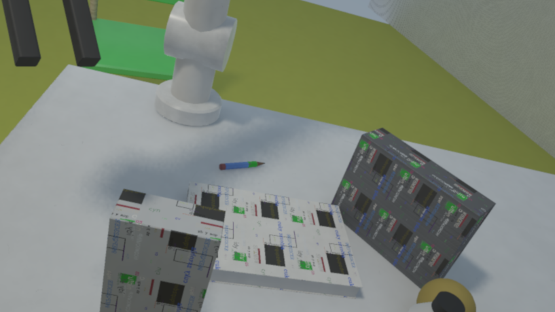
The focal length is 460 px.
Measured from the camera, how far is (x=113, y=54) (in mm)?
1578

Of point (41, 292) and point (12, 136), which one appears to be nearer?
point (41, 292)

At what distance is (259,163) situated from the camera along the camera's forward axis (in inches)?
31.18

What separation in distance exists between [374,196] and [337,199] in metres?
0.070

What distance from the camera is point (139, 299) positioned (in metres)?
0.413

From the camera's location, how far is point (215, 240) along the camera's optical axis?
37.3 centimetres

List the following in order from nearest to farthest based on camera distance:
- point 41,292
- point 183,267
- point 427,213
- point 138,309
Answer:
point 183,267
point 138,309
point 41,292
point 427,213

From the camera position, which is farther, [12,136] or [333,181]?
[333,181]

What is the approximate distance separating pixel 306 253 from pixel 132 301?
0.266m

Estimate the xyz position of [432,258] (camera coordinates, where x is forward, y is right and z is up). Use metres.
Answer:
(0.634, 0.215, -0.142)

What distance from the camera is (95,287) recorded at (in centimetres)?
51.4

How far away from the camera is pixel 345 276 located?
60.4 centimetres

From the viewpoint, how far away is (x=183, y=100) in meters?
0.838

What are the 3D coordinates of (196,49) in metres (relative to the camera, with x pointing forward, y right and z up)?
(0.771, -0.137, 0.181)

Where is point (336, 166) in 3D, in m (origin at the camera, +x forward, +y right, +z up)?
(0.871, 0.113, -0.019)

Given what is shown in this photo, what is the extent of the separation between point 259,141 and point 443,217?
0.380 meters

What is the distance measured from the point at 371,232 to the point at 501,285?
0.738ft

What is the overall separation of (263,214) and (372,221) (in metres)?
0.167

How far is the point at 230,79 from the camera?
275.9 centimetres

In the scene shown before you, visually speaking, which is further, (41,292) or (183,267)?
(41,292)

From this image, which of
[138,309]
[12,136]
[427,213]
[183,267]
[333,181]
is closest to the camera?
[183,267]

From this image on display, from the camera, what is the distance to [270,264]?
583 millimetres

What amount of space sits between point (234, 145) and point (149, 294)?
1.460 feet
